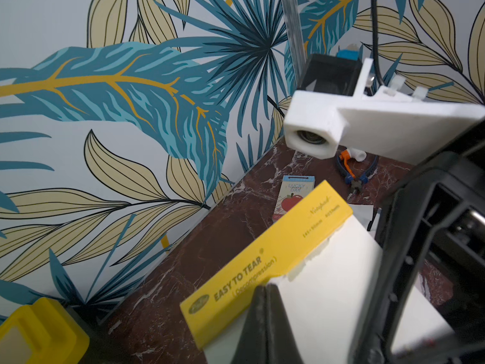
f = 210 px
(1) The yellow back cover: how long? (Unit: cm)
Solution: 9.0
